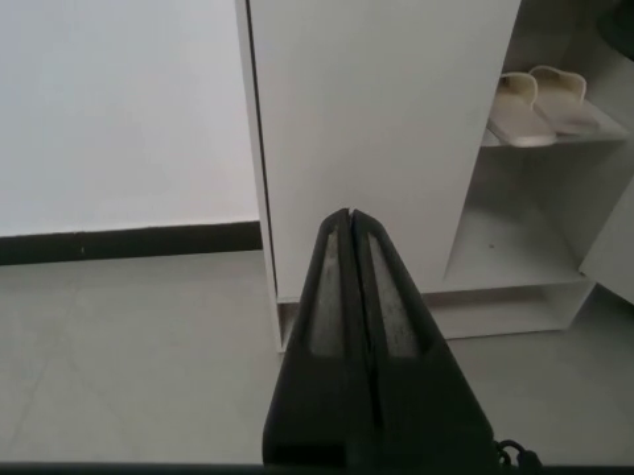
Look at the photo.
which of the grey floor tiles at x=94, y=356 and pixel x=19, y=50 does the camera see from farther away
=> grey floor tiles at x=94, y=356
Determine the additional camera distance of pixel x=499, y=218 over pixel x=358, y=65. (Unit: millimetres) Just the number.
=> 393
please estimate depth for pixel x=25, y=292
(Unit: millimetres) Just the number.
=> 928
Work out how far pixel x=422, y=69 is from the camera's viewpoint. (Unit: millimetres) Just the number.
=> 474
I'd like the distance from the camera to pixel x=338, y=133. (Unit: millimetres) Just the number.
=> 512
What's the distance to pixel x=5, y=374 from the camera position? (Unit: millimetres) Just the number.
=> 792
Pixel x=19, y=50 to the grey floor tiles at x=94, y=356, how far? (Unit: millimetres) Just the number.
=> 552
